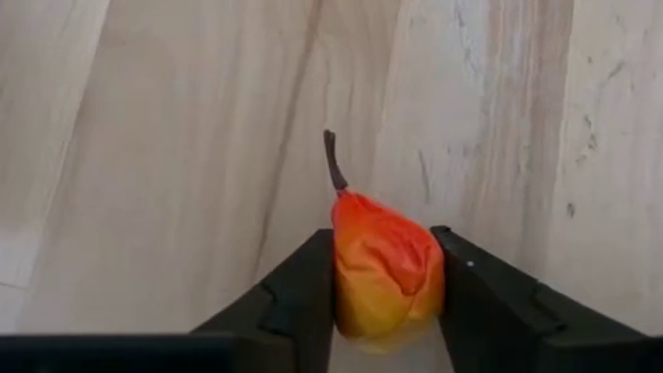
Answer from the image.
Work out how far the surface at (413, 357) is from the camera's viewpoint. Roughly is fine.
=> 10 cm.
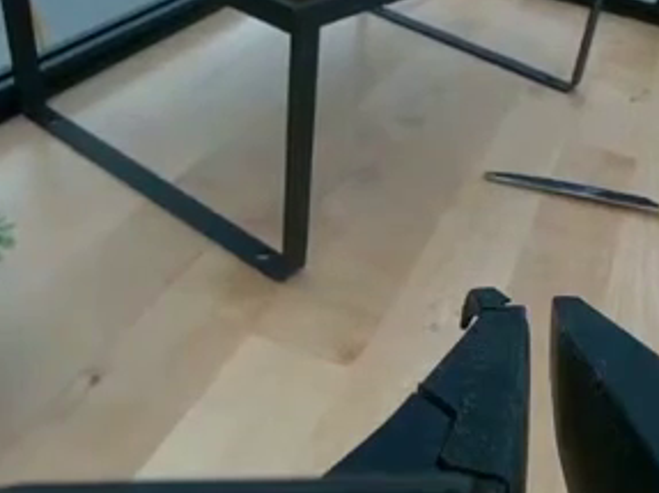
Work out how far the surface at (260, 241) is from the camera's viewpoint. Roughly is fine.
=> 38 cm.
